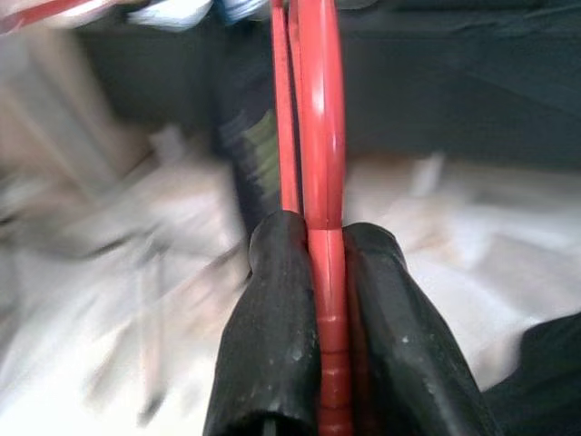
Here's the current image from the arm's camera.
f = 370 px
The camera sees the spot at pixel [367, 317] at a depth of 65 millimetres.
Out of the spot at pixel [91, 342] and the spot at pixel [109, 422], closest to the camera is the spot at pixel [109, 422].
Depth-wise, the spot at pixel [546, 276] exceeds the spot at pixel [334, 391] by 799 millimetres.
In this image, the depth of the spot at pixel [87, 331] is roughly 903 millimetres.
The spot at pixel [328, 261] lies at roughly 79 millimetres from the camera.
